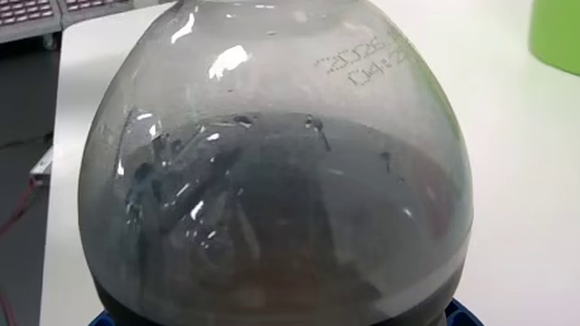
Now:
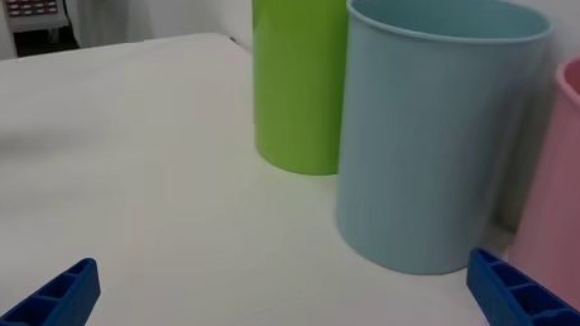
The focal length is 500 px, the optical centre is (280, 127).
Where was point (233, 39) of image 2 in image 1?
out of view
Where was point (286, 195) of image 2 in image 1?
out of view
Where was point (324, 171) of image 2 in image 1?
out of view
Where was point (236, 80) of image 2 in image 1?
out of view
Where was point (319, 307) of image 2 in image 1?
out of view
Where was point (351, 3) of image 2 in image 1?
out of view
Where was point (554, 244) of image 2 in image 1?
out of view
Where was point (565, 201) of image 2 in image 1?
out of view
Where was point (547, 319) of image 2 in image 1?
on the gripper
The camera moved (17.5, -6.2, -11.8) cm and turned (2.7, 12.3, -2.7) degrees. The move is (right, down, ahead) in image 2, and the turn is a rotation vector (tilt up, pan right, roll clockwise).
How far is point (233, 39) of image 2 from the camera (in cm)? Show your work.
Match in image 1: out of view, so can't triangulate
Depth ≈ 104.1 cm
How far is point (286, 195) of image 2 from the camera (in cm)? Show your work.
Match in image 1: out of view, so can't triangulate
Depth ≈ 55.3 cm
